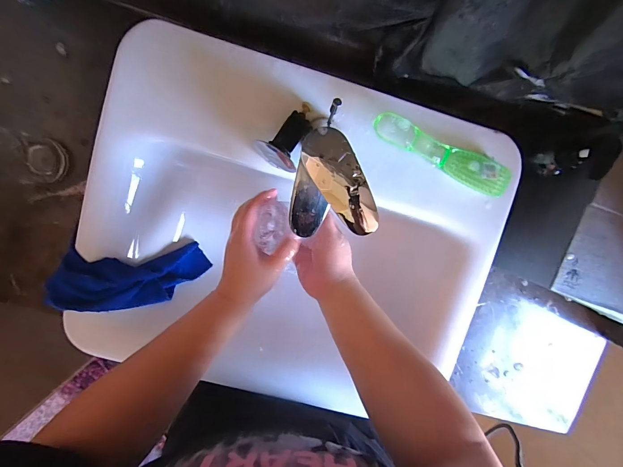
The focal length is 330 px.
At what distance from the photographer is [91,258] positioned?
43.2 cm

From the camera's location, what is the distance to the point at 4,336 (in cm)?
59.9

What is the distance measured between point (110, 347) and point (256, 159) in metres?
0.32

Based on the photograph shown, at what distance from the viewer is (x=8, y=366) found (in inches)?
23.17

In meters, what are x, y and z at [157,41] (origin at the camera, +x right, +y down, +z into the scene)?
(-0.183, -0.228, 0.393)

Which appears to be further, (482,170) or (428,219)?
(428,219)

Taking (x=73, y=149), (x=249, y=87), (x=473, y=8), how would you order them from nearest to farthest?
(x=473, y=8), (x=249, y=87), (x=73, y=149)

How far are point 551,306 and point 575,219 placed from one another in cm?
23.9

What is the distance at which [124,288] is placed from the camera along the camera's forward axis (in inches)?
17.30

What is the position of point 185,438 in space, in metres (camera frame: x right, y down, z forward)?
(-0.191, 0.311, 0.502)

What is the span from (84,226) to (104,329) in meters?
0.14

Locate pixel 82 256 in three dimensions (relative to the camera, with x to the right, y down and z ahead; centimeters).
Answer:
(-29.3, 2.9, 42.2)

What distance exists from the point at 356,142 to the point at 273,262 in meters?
0.19

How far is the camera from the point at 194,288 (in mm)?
507

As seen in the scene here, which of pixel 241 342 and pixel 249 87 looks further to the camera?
pixel 241 342

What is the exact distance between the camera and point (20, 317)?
24.62 inches

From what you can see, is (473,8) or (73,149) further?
(73,149)

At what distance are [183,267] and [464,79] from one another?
0.43m

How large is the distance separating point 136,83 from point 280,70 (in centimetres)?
17.8

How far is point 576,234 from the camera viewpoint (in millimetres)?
430

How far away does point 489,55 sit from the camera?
27.8 cm

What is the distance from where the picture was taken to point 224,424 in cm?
52.2

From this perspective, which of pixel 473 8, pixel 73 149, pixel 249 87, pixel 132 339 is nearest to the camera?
pixel 473 8
